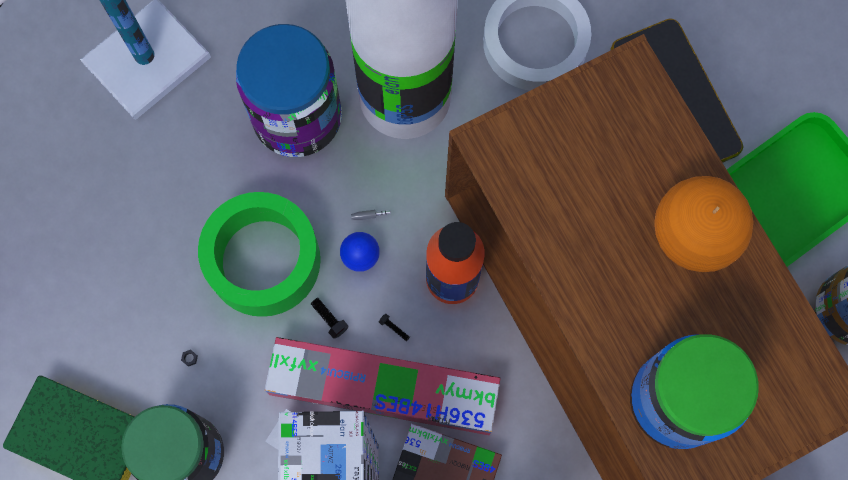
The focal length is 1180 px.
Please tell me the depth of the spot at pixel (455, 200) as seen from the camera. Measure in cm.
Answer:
109.8 cm
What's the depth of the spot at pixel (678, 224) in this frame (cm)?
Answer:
85.0 cm
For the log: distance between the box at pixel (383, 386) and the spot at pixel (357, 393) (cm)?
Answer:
2.3 cm
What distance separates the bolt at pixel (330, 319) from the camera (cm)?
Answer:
106.5 cm
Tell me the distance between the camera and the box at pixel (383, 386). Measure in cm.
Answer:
102.3 cm
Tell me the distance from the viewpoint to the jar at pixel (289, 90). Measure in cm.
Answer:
99.7 cm
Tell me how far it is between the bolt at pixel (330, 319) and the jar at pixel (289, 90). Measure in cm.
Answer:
21.1 cm
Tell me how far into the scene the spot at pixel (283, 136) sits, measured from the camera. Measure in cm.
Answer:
105.1 cm
